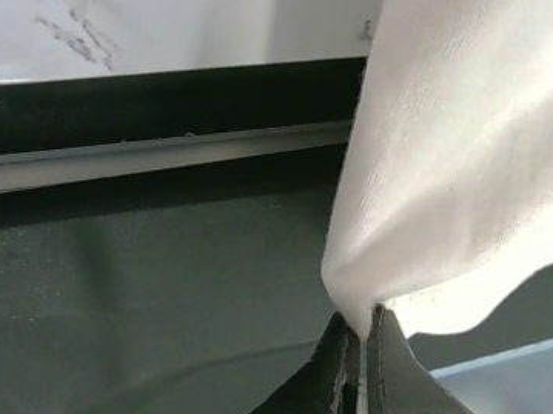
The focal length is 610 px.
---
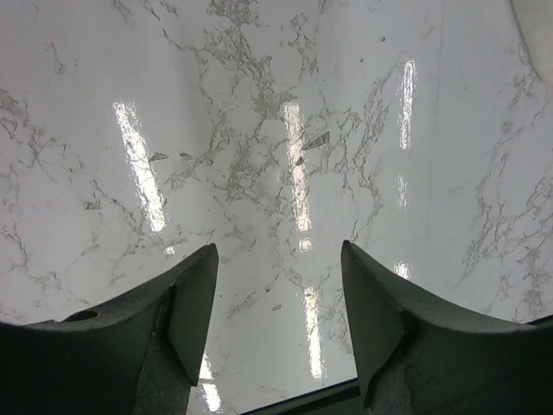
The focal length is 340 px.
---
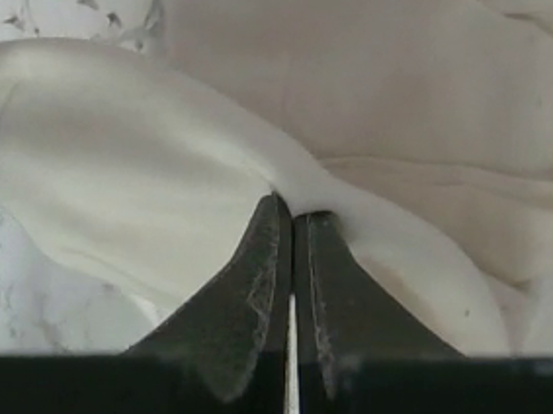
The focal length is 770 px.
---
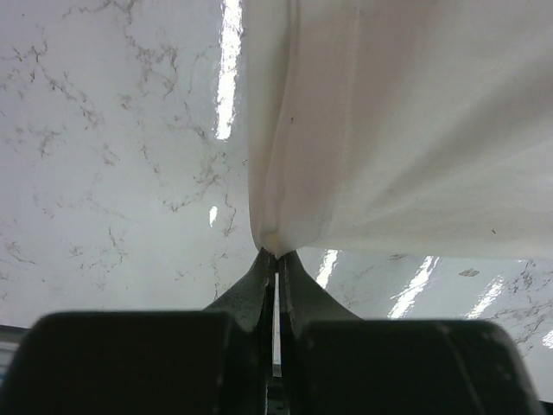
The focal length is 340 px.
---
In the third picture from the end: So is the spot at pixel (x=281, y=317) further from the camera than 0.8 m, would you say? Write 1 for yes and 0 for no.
0
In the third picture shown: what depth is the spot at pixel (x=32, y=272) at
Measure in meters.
About 0.501 m.
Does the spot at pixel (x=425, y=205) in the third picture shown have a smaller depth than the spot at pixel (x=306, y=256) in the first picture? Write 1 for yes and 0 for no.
0
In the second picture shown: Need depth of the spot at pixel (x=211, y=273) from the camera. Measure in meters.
About 0.137 m.
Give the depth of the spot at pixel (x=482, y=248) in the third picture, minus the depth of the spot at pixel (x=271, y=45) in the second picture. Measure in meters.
0.043 m.
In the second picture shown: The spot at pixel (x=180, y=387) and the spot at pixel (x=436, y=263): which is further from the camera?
The spot at pixel (x=436, y=263).
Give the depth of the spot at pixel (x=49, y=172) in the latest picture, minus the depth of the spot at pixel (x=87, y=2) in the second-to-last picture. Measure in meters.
-0.213 m.
